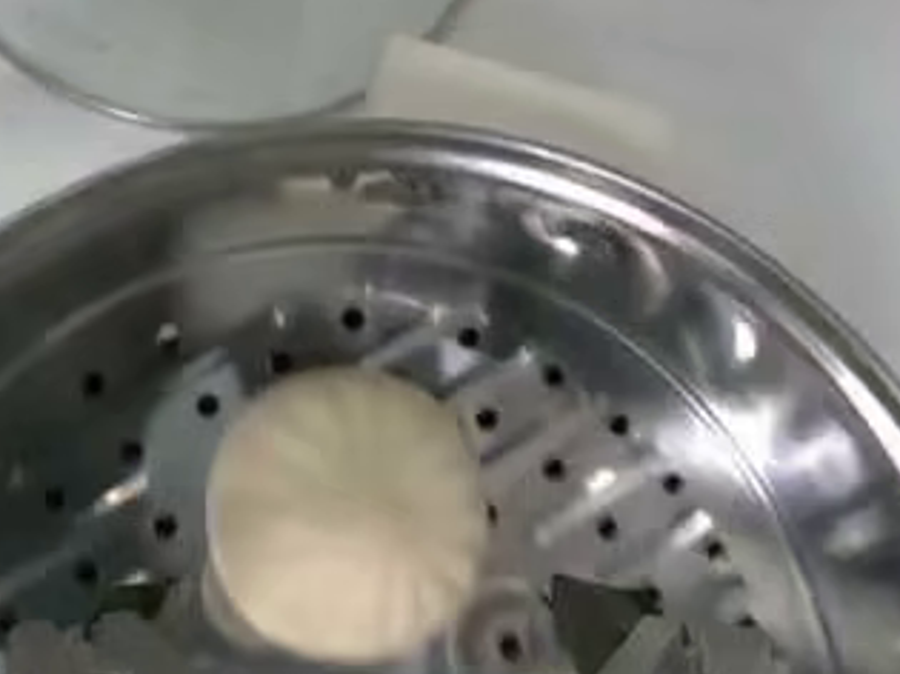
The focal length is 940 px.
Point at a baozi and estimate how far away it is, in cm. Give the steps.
Location: (344, 515)
Opposite edges: (203, 510), (489, 520)
Size in the image = √((489 − 203)² + (520 − 510)²) = 286 px
True size ≈ 7.2 cm
Depth = focal length × true size / size in the image = 940 × 7.2 / 286 = 23.7 cm
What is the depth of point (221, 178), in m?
0.21
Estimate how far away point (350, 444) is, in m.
0.23
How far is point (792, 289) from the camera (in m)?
0.22
